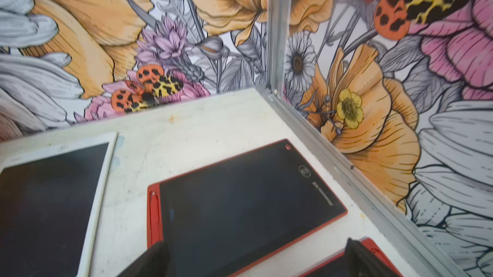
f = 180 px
fingertip plane to the white-framed tablet ... 0.157 meters
lateral correction for the white-framed tablet ... left
